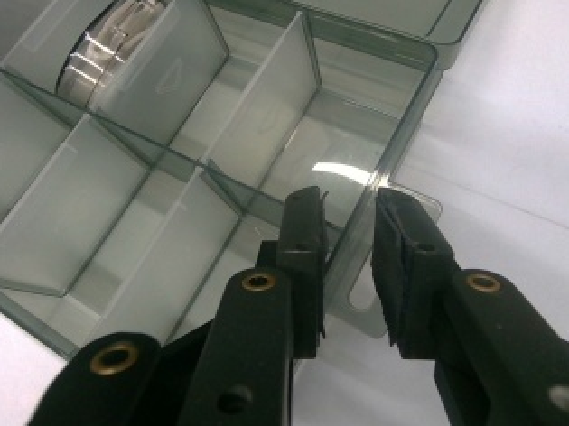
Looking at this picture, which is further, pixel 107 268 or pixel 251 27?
pixel 251 27

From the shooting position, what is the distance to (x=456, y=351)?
0.065 meters

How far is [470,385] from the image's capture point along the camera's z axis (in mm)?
60

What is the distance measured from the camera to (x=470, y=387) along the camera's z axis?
0.060 metres

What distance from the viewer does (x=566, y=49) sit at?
150 mm

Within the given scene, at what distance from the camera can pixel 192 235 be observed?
131mm

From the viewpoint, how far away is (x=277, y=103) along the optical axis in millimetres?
141

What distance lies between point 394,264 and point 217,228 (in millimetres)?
78

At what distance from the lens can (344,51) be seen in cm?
17.0

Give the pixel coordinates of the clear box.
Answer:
(159,177)

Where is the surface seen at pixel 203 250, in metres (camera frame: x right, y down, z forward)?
(-0.028, 0.013, 0.141)

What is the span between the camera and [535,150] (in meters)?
0.139

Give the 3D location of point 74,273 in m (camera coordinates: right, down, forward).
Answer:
(-0.082, 0.024, 0.161)

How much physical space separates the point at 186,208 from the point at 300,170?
5.4 centimetres

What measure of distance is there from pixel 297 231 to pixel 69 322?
4.80 inches

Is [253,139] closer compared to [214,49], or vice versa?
[253,139]

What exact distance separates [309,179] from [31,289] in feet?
0.354

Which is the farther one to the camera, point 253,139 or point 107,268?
point 107,268
